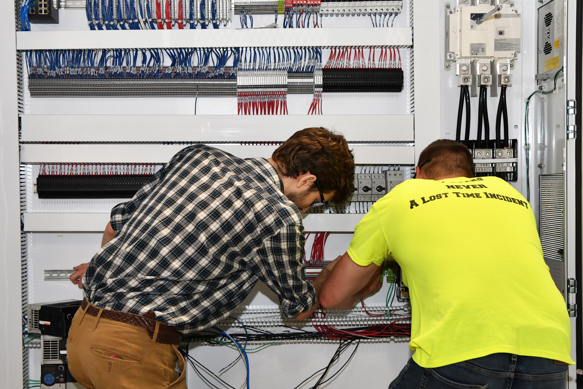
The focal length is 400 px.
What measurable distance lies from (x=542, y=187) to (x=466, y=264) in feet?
4.20

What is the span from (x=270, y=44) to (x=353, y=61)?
0.47 metres

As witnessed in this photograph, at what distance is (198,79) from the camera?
6.98 ft

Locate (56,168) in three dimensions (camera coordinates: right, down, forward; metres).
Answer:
(-1.30, -0.15, 2.21)

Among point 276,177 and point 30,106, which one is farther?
point 30,106

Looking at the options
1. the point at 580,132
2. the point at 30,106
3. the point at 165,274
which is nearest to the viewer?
the point at 165,274

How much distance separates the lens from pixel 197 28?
2186 mm

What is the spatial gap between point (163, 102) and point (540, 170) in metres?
2.08

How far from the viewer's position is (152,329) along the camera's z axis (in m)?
1.28

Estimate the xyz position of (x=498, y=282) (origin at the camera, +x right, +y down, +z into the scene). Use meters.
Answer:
(0.60, 0.25, 1.16)

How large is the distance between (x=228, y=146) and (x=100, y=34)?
2.90 feet

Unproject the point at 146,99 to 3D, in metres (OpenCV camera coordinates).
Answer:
(-0.81, -0.53, 2.24)

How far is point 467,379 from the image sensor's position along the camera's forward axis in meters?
1.15

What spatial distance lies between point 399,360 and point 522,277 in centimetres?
131

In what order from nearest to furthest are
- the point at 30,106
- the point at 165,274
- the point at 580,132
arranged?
the point at 165,274, the point at 580,132, the point at 30,106

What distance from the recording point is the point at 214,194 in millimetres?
1283

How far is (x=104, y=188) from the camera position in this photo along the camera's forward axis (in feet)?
6.98

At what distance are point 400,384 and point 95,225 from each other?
169cm

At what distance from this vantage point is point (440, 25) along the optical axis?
2121 mm

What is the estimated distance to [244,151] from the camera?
210cm

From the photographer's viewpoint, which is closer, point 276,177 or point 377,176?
point 276,177

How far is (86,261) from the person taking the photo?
2.27 meters

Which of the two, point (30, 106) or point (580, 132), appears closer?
point (580, 132)
